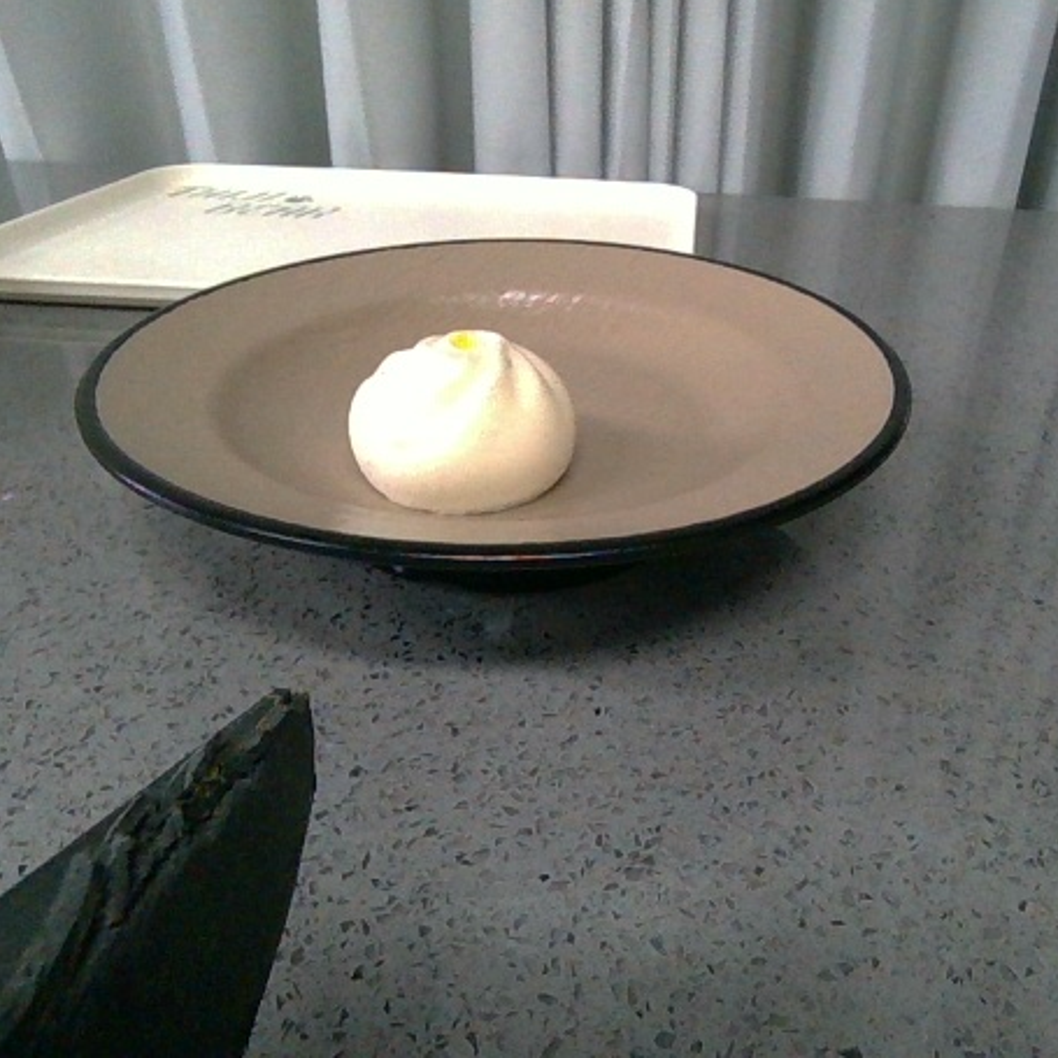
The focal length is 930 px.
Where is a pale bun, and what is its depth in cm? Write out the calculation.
Position in the image: (459, 419)
Edge pixels: (347, 423), (575, 423)
Apparent size = 575 - 347 = 228 px
Actual size ≈ 5.7 cm
Depth = focal length · actual size / apparent size = 930 · 5.7 / 228 = 23.2 cm
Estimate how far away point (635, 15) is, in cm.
61.8
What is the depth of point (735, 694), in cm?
21.1
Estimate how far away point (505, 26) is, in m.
0.637
